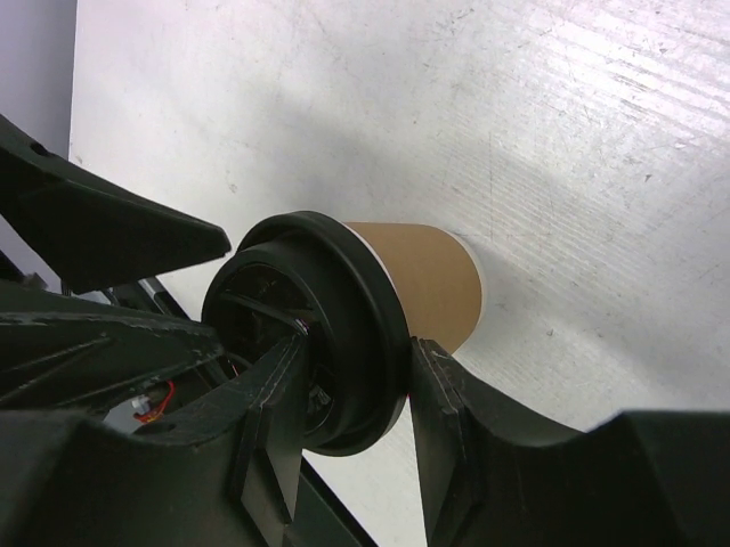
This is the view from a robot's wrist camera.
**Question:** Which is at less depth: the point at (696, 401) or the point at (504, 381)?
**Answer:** The point at (696, 401)

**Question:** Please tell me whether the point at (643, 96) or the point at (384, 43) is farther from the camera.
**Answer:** The point at (384, 43)

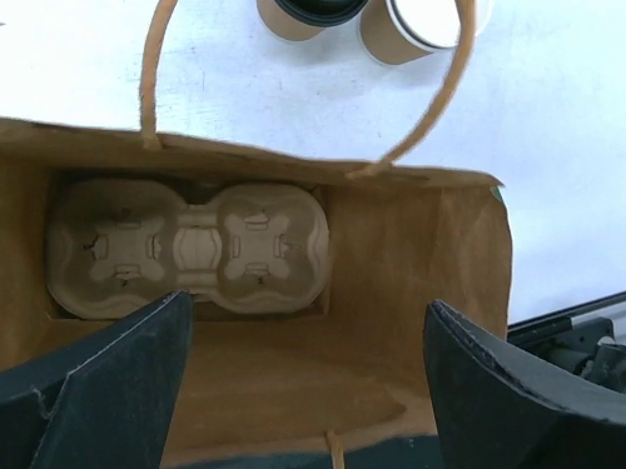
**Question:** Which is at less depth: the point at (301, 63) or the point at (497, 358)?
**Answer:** The point at (497, 358)

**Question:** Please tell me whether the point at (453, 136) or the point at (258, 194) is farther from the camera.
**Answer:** The point at (453, 136)

